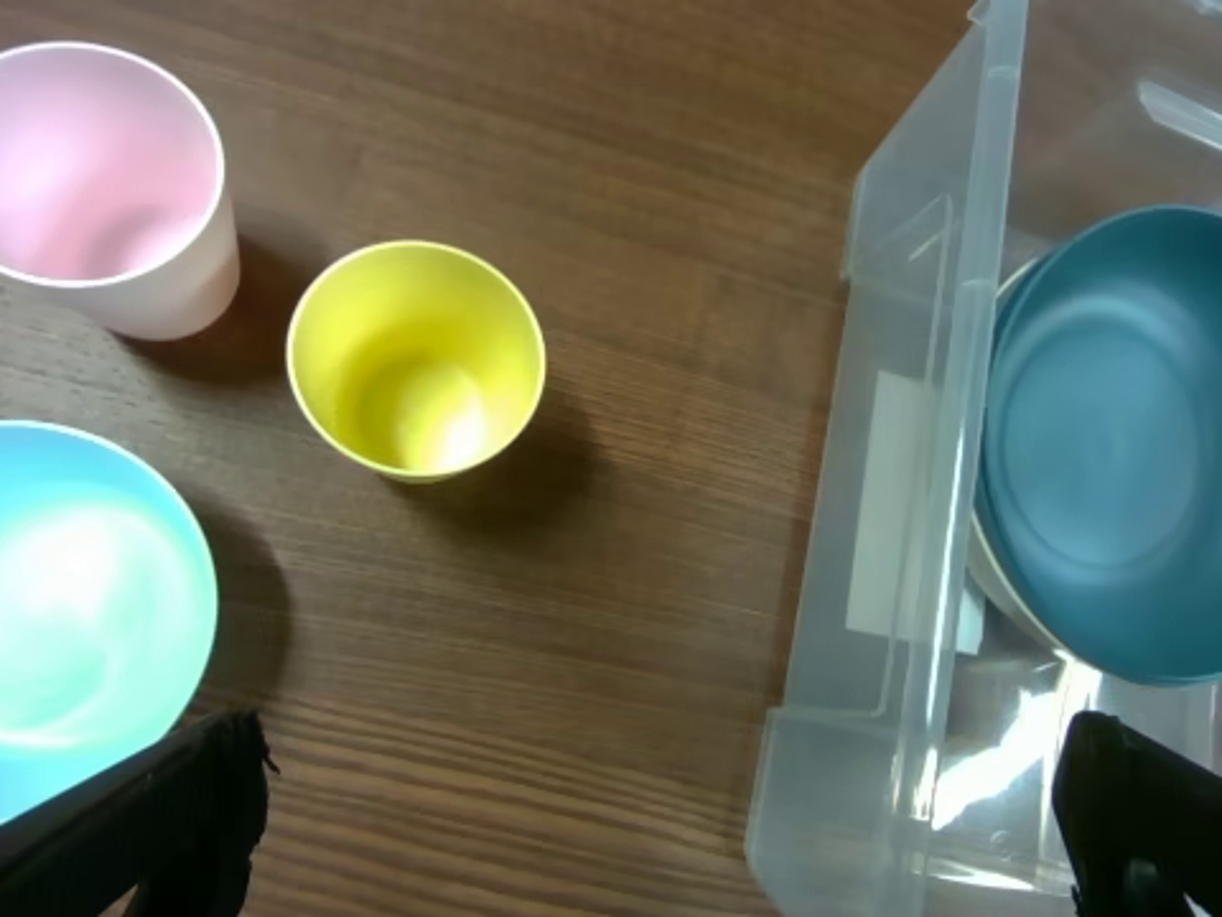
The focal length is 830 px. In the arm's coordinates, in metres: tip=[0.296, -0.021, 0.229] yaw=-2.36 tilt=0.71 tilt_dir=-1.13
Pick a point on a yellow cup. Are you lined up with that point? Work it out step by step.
Yellow cup: pixel (418, 357)
Where the gripper would land if it went straight down: (491, 666)
Error right in the picture ≈ -0.034 m
Error up in the picture ≈ 0.119 m
Picture right, in the arm's axes = (cos(yaw), sin(yaw)) = (cos(-2.36), sin(-2.36)) = (-0.710, -0.704)
Picture up, in the arm's axes = (-sin(yaw), cos(yaw)) = (0.704, -0.710)
Move = error right × picture right + error up × picture up = -0.034 × (-0.710, -0.704) + 0.119 × (0.704, -0.710) = (0.108, -0.061) m
New position = tip + move = (0.296, -0.021) + (0.108, -0.061) = (0.404, -0.082) m
Distance to move = √(0.108² + (-0.061)²) = 0.124 m
Lined up (within 0.02 m)? 0.124 ≥ 0.02, so no
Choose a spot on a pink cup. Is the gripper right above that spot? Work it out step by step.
Pink cup: pixel (77, 187)
Where the gripper would land if it went straight down: (491, 666)
Error right in the picture ≈ -0.154 m
Error up in the picture ≈ 0.164 m
Picture right, in the arm's axes = (cos(yaw), sin(yaw)) = (cos(-2.36), sin(-2.36)) = (-0.710, -0.704)
Picture up, in the arm's axes = (-sin(yaw), cos(yaw)) = (0.704, -0.710)
Move = error right × picture right + error up × picture up = -0.154 × (-0.710, -0.704) + 0.164 × (0.704, -0.710) = (0.225, -0.008) m
New position = tip + move = (0.296, -0.021) + (0.225, -0.008) = (0.521, -0.029) m
Distance to move = √(0.225² + (-0.008)²) = 0.225 m
Lined up (within 0.02 m)? 0.225 ≥ 0.02, so no
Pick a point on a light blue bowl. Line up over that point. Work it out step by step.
Light blue bowl: pixel (14, 625)
Where the gripper would land if it went straight down: (491, 666)
Error right in the picture ≈ -0.161 m
Error up in the picture ≈ 0.014 m
Picture right, in the arm's axes = (cos(yaw), sin(yaw)) = (cos(-2.36), sin(-2.36)) = (-0.710, -0.704)
Picture up, in the arm's axes = (-sin(yaw), cos(yaw)) = (0.704, -0.710)
Move = error right × picture right + error up × picture up = -0.161 × (-0.710, -0.704) + 0.014 × (0.704, -0.710) = (0.124, 0.103) m
New position = tip + move = (0.296, -0.021) + (0.124, 0.103) = (0.420, 0.082) m
Distance to move = √(0.124² + 0.103²) = 0.161 m
Lined up before moving (within 0.02 m)? 0.161 ≥ 0.02, so no
